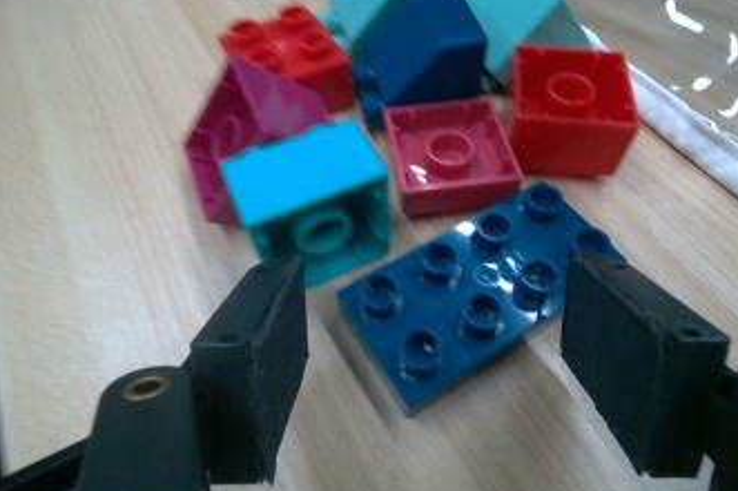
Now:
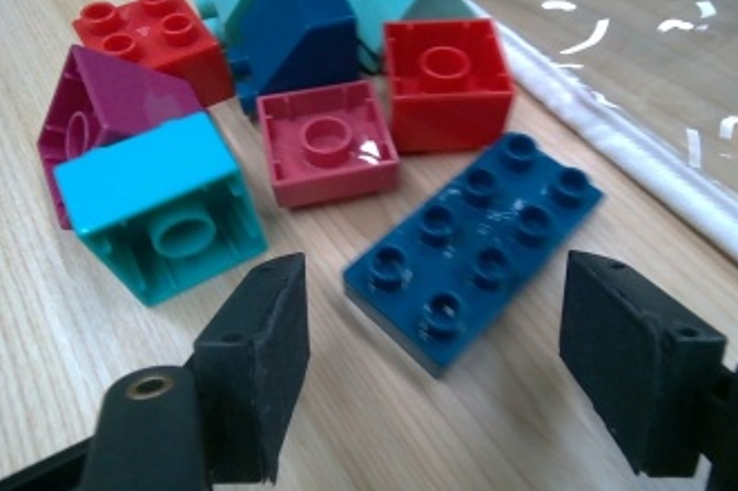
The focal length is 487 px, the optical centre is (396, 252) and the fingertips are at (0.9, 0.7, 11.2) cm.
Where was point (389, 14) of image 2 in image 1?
[509, 37]
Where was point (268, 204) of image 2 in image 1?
[394, 210]
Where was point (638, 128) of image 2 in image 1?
out of view
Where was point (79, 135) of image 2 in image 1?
[226, 137]
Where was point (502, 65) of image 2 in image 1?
[630, 98]
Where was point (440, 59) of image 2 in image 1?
[566, 85]
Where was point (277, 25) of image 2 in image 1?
[409, 43]
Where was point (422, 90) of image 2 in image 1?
[546, 112]
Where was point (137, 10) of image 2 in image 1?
[276, 27]
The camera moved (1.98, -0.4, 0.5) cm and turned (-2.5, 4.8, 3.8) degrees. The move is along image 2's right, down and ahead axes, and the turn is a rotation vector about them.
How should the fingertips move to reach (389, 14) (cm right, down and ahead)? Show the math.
Same point in image 1: (509, 37)
Lens distortion: small
With the camera's turn undone = (509, 37) rotated by (2.5, -4.8, -3.8) degrees = (453, 9)
Disparity in x = 453 - 389 = 64 px
Pixels from centre = 453 - 396 = 57 px
Depth = (focal length · move right - pixels from centre · move ahead) / disparity = (487 · 1.98 - 57 · 0.5) / 64 = (964.26 - 28.5) / 64 = 935.76 / 64 = 14.6 cm
Right of the camera = (x - centre x) · depth / focal length = (389 - 396) · 14.6 / 487 = -0.2 cm
Down from the camera = (y - centre y) · depth / focal length = (14 - 252) · 14.6 / 487 = -7.1 cm
From the fingertips = (right, down, depth) - fingertips = (-0.2, -7.1, 14.6) - (0.9, 0.7, 11.2) = (-1.1, -7.8, 3.4) cm
Between the fingers? no
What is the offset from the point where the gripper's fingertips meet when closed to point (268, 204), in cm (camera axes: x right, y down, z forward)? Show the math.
Same point in image 1: (394, 210)
Lens distortion: small
With the camera's turn undone = (394, 210) rotated by (2.5, -4.8, -3.8) degrees = (349, 190)
Disparity in x = 349 - 268 = 81 px
Pixels from centre = 349 - 396 = -47 px
Depth = (focal length · move right - pixels from centre · move ahead) / disparity = (487 · 1.98 - (-47) · 0.5) / 81 = (964.26 - (-23.5)) / 81 = 987.76 / 81 = 12.2 cm
Right of the camera = (x - centre x) · depth / focal length = (268 - 396) · 12.2 / 487 = -3.2 cm
Down from the camera = (y - centre y) · depth / focal length = (204 - 252) · 12.2 / 487 = -1.2 cm
From the fingertips = (right, down, depth) - fingertips = (-3.2, -1.2, 12.2) - (0.9, 0.7, 11.2) = (-4.1, -1.9, 1.0) cm
Between the fingers? no
